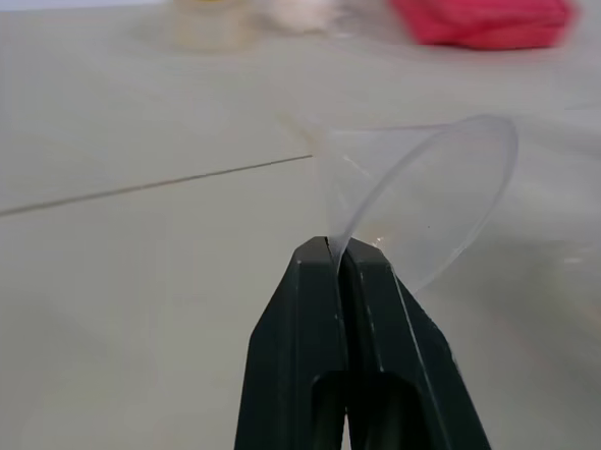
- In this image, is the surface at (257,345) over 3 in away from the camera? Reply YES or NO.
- NO.
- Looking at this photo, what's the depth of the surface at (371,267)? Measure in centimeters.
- 7.4 cm.
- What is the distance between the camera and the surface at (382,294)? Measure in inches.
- 2.7 in.
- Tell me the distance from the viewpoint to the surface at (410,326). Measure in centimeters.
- 6.3 cm.
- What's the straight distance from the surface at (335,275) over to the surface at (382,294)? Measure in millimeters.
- 9 mm.
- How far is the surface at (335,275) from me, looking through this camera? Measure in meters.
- 0.072 m.
